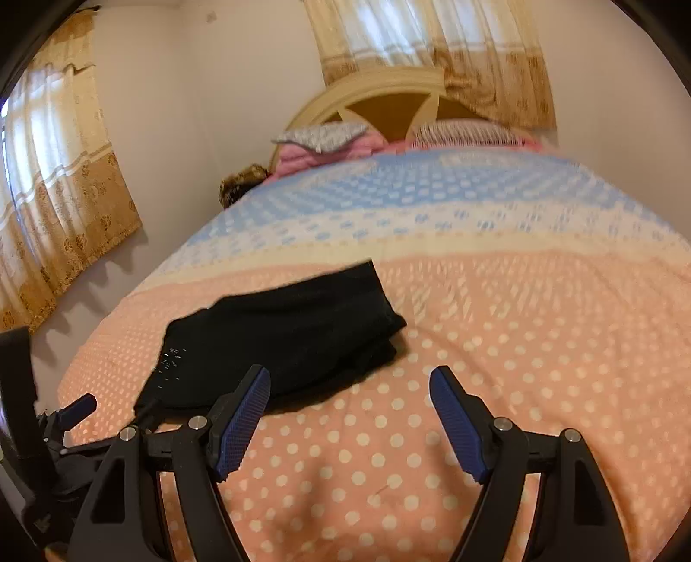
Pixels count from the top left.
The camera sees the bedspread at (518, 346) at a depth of 18.2 cm.
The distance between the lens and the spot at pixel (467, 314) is 23.3 cm.
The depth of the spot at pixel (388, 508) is 12.6 cm.
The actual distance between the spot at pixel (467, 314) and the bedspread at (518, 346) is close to 6.2 cm.
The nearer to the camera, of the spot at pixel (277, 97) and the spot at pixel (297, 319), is the spot at pixel (297, 319).
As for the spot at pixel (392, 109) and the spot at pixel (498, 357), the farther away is the spot at pixel (392, 109).
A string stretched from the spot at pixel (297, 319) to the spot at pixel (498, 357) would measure 18.9 cm.
